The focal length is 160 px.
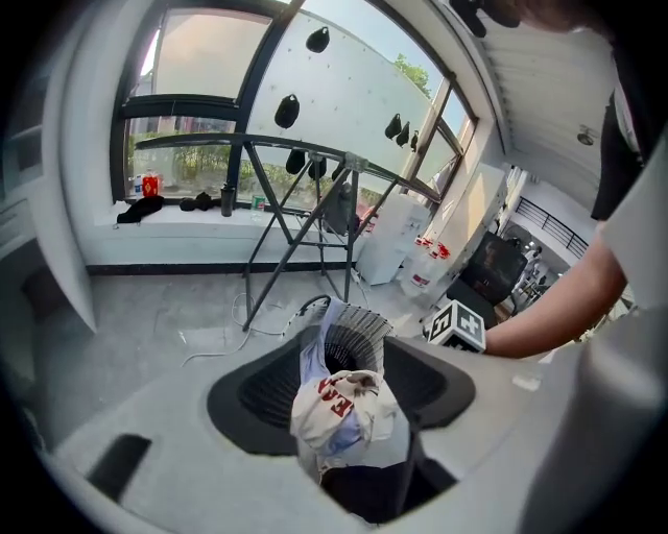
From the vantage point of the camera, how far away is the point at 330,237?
1250 millimetres

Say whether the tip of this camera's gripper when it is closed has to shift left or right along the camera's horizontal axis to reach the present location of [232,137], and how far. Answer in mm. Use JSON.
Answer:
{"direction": "left", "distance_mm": 281}

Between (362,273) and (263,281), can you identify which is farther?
(362,273)

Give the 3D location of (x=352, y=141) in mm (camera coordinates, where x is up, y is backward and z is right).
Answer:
(1051, -1149, 79)

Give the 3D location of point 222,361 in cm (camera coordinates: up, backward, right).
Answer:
(-45.2, -56.0, -55.7)

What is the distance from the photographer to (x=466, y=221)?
186.4 cm

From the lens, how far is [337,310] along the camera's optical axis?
23.46 inches

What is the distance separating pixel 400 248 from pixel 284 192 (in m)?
1.09

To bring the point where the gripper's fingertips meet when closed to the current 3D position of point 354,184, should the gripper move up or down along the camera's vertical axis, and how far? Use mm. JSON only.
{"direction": "up", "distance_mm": 344}

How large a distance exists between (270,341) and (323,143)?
55.84 inches

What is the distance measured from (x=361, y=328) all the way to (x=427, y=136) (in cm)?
199.9

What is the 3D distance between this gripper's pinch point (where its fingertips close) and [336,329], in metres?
0.61

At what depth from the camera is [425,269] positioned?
1457mm

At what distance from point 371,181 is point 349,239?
3.706ft

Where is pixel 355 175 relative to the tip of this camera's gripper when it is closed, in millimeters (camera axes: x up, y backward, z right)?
(365, -402, 36)

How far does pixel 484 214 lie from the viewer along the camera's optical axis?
1650 millimetres

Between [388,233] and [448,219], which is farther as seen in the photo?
[448,219]

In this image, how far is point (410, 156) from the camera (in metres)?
1.50

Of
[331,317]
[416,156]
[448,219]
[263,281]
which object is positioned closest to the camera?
[331,317]

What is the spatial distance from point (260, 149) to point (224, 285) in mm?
965

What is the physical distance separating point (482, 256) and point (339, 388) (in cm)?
153.5

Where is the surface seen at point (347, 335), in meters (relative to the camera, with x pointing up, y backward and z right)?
(-0.327, -0.687, 0.019)

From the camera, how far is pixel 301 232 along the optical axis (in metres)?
0.56

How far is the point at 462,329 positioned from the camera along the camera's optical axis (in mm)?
176

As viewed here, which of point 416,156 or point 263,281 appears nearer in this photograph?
point 263,281

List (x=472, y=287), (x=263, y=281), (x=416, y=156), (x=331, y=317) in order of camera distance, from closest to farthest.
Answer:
(x=331, y=317) < (x=263, y=281) < (x=472, y=287) < (x=416, y=156)

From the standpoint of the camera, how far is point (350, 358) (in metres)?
0.72
